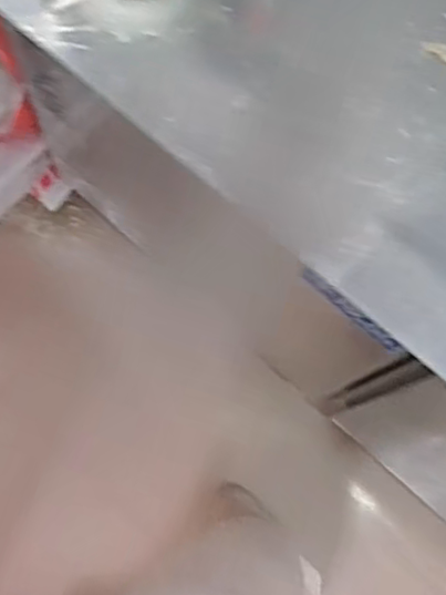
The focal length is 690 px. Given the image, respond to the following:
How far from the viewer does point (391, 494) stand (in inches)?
58.05

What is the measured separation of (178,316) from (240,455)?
33.5 centimetres

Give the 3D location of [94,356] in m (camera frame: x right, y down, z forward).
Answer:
(-0.296, 0.135, 1.583)

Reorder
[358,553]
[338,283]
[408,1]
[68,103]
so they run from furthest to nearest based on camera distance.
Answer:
[358,553], [68,103], [408,1], [338,283]

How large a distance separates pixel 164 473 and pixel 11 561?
38.6cm

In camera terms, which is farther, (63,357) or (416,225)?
(63,357)

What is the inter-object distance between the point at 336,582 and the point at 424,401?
0.428 meters

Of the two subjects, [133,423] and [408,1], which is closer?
[408,1]

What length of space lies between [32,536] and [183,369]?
0.498 meters

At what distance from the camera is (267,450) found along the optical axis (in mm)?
1546

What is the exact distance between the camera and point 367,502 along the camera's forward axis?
149.1 centimetres

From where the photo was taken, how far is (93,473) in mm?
1556

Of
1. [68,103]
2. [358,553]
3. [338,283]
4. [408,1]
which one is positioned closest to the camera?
[338,283]

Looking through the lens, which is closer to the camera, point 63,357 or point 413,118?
point 413,118

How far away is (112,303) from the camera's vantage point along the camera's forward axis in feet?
5.181

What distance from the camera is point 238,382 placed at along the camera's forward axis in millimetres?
1554

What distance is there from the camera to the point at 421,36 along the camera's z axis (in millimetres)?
827

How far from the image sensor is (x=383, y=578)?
145.8 centimetres

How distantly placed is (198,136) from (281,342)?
823mm

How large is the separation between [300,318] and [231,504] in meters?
0.429

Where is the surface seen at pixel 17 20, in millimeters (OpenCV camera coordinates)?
(-240, -323, 784)

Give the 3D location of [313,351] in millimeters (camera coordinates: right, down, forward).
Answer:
(196, 117, 1537)

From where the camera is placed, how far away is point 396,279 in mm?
745
